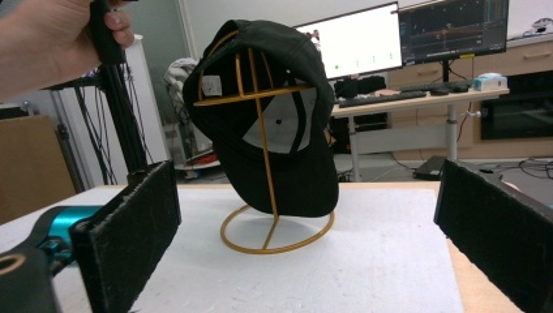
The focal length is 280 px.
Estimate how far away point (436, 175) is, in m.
1.939
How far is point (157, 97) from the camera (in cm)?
288.9
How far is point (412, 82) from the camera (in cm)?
223.1
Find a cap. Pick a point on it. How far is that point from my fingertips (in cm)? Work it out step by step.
Where the fingertips would meet: at (298, 172), depth: about 11.2 cm
Cap: at (279, 58), depth: about 27.7 cm
Forward = object depth - fingertip depth = 27.7 - 11.2 = 16.5 cm
Right of the fingertips: about -0.5 cm
Down from the fingertips: about -10.2 cm
Distance = sqrt(forward^2 + right^2 + down^2) = sqrt(16.5^2 + (-0.5)^2 + (-10.2)^2) = 19.4 cm
